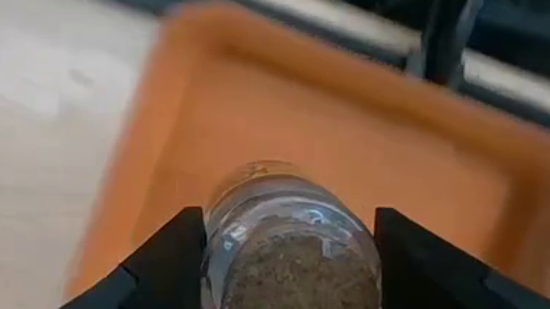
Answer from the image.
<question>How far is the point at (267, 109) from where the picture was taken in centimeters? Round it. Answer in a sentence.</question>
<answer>The camera's distance to the point at (267, 109) comes out to 22 cm.</answer>
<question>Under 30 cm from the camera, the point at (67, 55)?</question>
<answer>yes</answer>
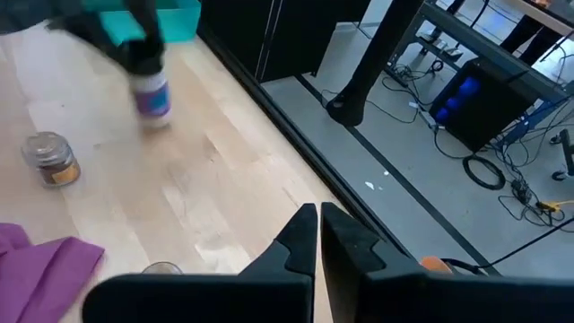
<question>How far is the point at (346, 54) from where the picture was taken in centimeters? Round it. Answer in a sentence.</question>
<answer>The camera's distance to the point at (346, 54) comes out to 251 cm.</answer>
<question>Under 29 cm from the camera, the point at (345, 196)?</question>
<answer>no</answer>
